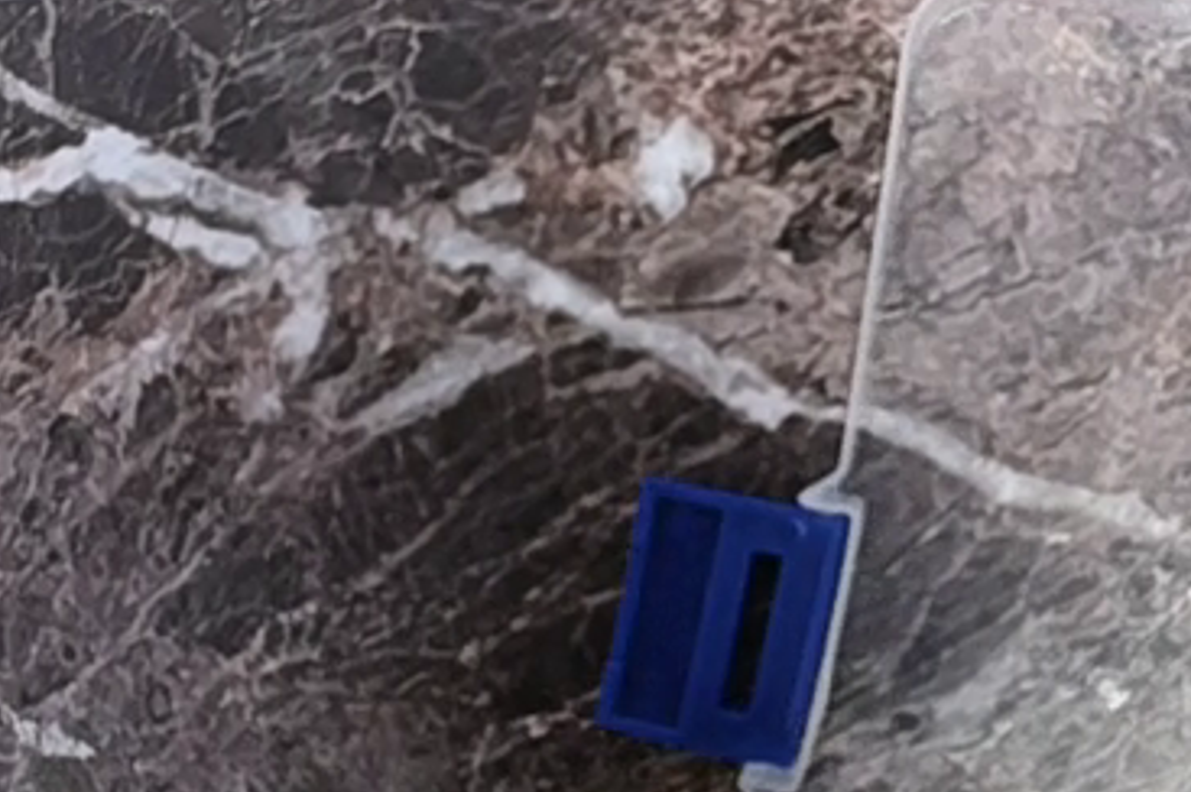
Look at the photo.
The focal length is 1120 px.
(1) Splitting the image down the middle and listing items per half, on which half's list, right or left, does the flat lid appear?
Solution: right
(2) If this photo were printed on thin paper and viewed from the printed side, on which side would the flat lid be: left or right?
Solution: right
